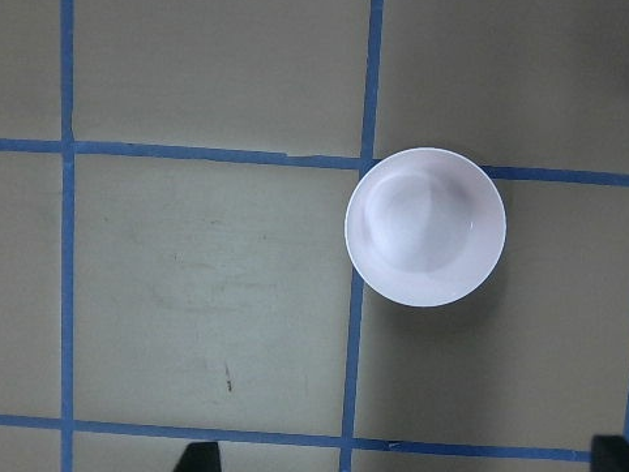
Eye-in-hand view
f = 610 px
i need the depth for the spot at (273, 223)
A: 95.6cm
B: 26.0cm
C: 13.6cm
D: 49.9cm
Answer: D
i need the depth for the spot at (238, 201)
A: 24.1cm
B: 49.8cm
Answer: B
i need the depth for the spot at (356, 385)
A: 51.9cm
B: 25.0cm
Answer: A
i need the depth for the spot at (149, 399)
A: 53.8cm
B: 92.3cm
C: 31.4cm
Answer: A
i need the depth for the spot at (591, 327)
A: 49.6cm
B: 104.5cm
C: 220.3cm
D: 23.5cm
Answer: A
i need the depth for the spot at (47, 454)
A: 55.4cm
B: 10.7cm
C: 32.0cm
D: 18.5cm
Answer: A
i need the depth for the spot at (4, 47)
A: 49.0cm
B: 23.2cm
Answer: A
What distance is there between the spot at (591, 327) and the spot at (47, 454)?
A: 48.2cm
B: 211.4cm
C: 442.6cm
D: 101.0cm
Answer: A
